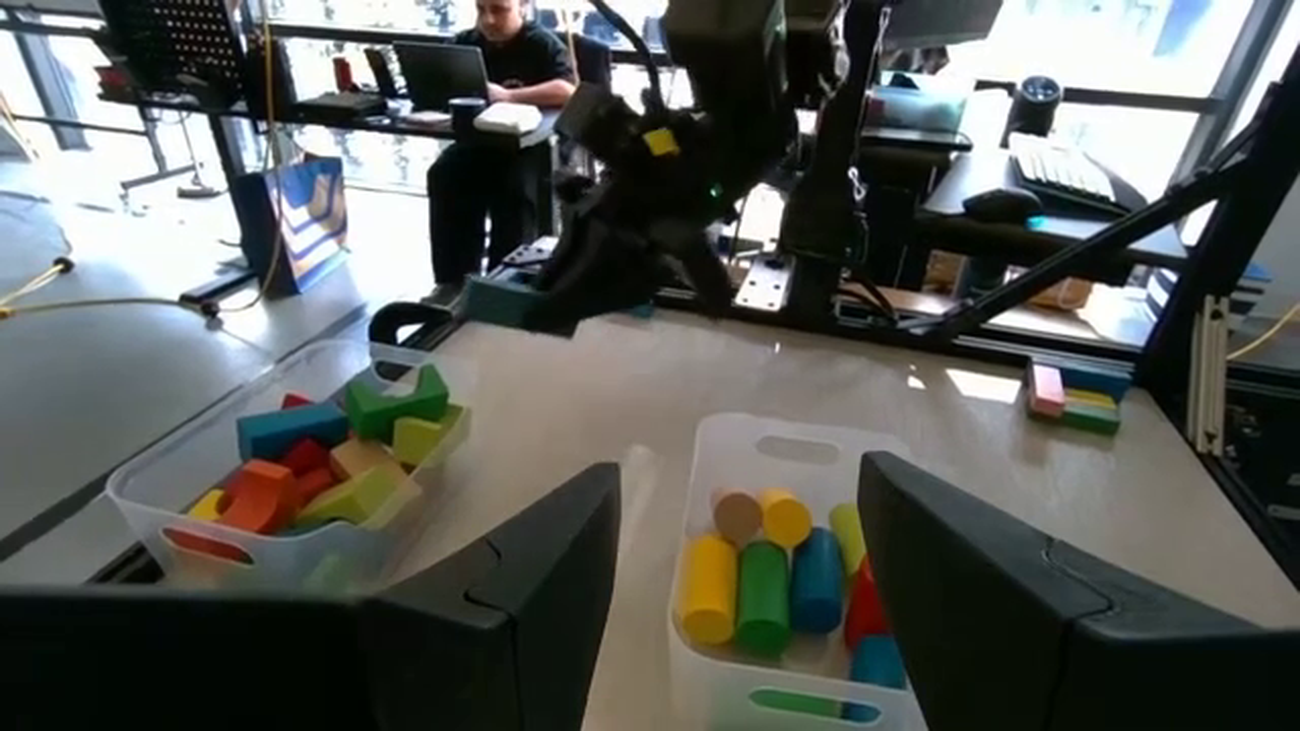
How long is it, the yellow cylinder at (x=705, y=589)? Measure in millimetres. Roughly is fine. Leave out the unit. 63
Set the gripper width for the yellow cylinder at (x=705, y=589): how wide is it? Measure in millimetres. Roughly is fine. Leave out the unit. 33
